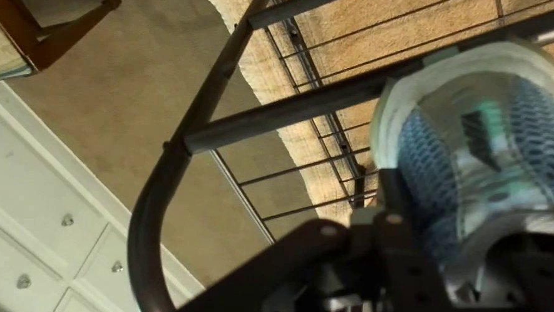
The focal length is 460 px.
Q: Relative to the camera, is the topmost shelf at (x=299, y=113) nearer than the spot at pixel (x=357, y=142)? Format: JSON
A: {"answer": true}
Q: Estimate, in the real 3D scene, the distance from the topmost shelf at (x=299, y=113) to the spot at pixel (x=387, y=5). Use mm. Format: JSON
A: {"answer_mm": 333}
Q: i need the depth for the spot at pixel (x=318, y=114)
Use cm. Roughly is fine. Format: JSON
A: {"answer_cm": 23}
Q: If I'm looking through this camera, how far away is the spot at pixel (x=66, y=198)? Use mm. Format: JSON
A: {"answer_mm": 1700}
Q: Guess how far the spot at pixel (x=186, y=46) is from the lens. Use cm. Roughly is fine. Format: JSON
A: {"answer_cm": 144}
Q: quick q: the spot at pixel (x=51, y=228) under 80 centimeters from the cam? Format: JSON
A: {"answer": false}
